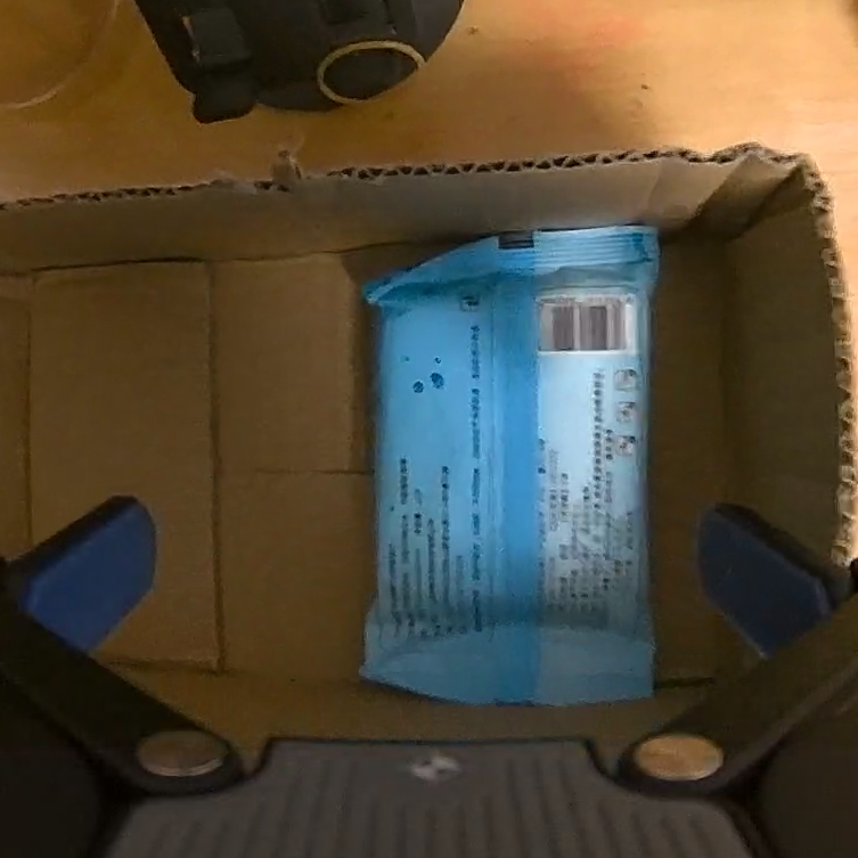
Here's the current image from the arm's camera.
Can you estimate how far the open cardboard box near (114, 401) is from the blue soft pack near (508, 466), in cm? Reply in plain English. As the crow flies, the blue soft pack to the open cardboard box is 12.1cm.
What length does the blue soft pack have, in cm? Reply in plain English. End to end, the blue soft pack spans about 12.3cm.
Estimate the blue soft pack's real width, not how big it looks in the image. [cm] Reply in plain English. A grasp on the blue soft pack requires a jaw opening of about 7.1cm.
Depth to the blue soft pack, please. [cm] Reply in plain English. The image puts the blue soft pack at a depth of 21.2cm.
